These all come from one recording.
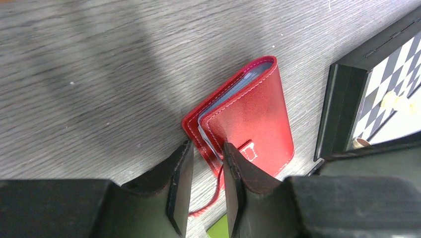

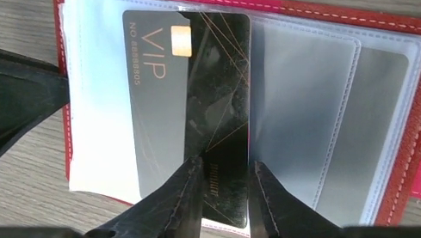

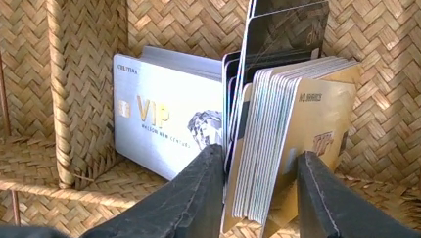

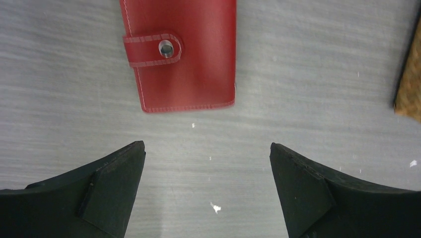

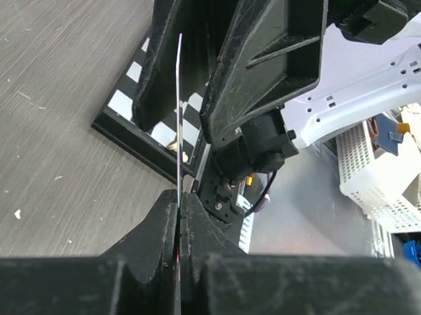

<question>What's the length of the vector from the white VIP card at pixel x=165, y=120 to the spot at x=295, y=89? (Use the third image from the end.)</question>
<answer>The estimated distance from the spot at x=295, y=89 to the white VIP card at pixel x=165, y=120 is 0.082 meters.</answer>
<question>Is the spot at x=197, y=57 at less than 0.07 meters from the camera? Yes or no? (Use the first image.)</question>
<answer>No</answer>
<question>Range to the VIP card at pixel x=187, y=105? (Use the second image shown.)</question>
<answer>Looking through the camera, the VIP card at pixel x=187, y=105 is about 0.149 meters away.</answer>
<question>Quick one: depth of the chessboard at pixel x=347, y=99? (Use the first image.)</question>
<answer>The camera sees the chessboard at pixel x=347, y=99 at a depth of 0.244 meters.</answer>
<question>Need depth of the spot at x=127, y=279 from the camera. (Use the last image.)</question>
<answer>The distance between the lens and the spot at x=127, y=279 is 0.039 meters.</answer>
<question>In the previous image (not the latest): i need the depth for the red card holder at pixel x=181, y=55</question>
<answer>The z-distance from the camera to the red card holder at pixel x=181, y=55 is 0.150 meters.</answer>
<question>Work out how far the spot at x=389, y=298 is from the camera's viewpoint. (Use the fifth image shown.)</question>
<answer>The z-distance from the camera to the spot at x=389, y=298 is 0.033 meters.</answer>
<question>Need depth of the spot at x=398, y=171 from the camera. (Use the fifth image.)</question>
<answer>The range from the camera to the spot at x=398, y=171 is 0.872 meters.</answer>
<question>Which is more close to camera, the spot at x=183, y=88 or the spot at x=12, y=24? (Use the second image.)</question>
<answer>Checking the spot at x=183, y=88 against the spot at x=12, y=24, the one with less depth is the spot at x=183, y=88.</answer>
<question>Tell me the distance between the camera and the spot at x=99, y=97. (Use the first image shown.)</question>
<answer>Seen from the camera, the spot at x=99, y=97 lies at a depth of 0.103 meters.</answer>
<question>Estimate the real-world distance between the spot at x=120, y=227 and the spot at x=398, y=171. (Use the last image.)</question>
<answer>The estimated distance from the spot at x=398, y=171 to the spot at x=120, y=227 is 0.686 meters.</answer>
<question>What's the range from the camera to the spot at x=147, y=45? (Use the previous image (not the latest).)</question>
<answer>In camera coordinates, the spot at x=147, y=45 has a depth of 0.142 meters.</answer>
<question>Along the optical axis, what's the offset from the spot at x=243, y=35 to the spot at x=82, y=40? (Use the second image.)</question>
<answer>The spot at x=82, y=40 sits deeper in the scene than the spot at x=243, y=35, by 0.034 meters.</answer>
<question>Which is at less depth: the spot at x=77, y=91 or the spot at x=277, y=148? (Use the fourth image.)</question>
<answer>Checking the spot at x=77, y=91 against the spot at x=277, y=148, the one with less depth is the spot at x=277, y=148.</answer>
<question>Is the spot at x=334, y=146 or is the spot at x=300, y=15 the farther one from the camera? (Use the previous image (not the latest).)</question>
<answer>When the spot at x=334, y=146 and the spot at x=300, y=15 are compared by camera distance, the farther is the spot at x=334, y=146.</answer>
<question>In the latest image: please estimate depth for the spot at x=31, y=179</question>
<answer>The spot at x=31, y=179 is at a depth of 0.401 meters.</answer>
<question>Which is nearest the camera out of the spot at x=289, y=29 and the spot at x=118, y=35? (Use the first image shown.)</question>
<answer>Measured from the camera, the closer of the spot at x=289, y=29 and the spot at x=118, y=35 is the spot at x=118, y=35.</answer>
